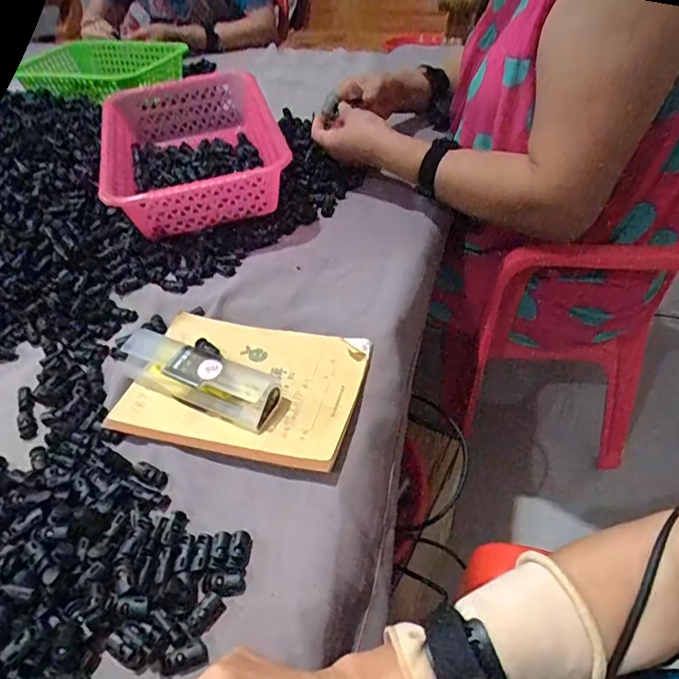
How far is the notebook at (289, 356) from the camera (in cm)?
46.7
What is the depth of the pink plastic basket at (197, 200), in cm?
67.2
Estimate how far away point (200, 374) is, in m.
0.441
